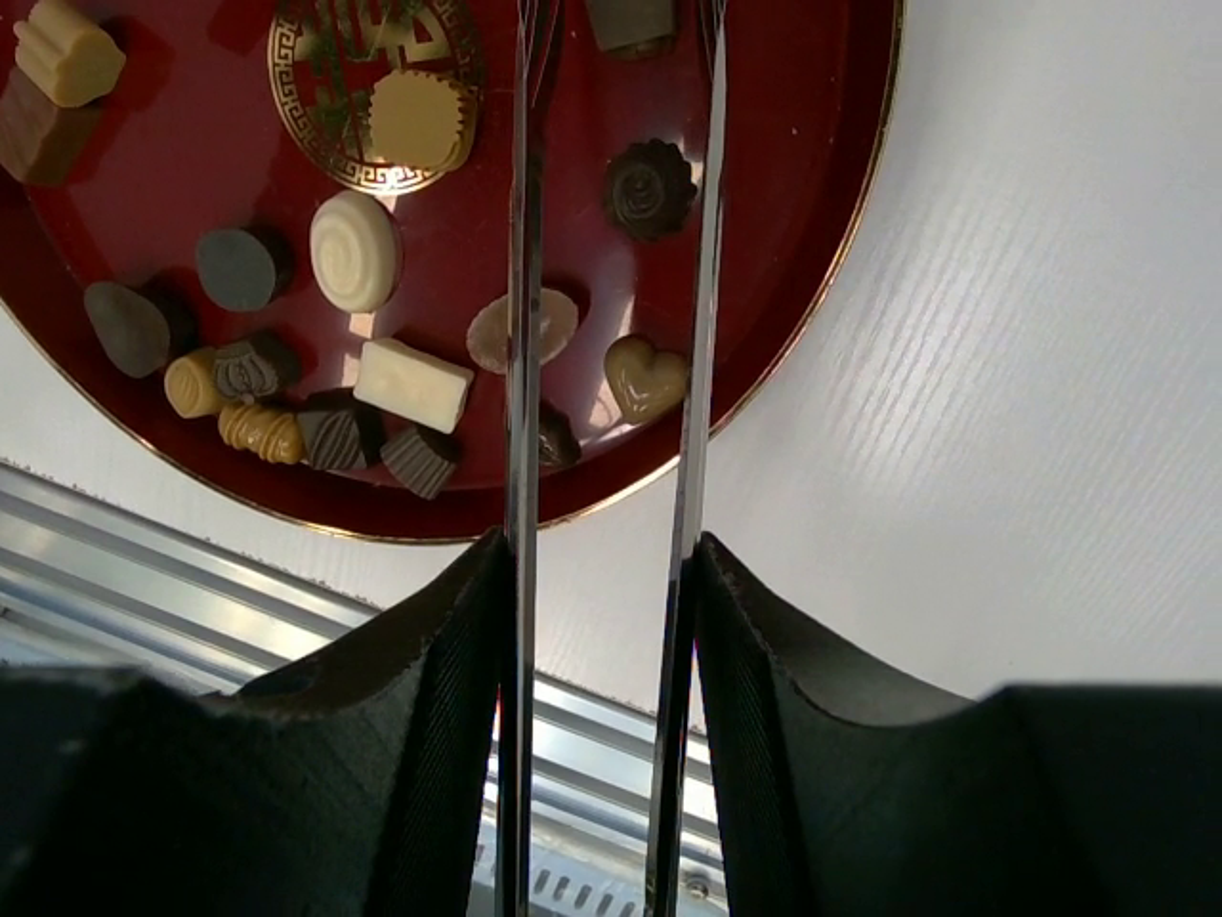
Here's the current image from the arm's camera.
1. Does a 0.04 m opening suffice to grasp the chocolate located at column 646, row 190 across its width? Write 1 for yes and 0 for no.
1
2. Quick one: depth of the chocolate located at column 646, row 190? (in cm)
21.3 cm from the camera.
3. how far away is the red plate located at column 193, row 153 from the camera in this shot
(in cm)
I'd say 24.5 cm.
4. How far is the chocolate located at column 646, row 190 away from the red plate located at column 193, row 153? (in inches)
6.1 in or so.
